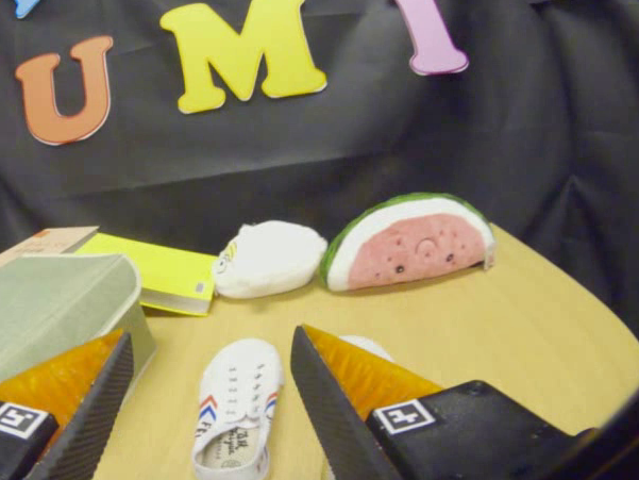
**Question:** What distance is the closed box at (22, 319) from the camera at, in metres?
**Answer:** 0.212

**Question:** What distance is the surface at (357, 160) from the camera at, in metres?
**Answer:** 0.817

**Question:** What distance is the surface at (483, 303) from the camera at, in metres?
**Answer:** 0.497

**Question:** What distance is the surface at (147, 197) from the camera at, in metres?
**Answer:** 0.765

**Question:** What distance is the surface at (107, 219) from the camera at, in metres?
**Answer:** 0.764

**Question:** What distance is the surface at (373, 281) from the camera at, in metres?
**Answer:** 0.571

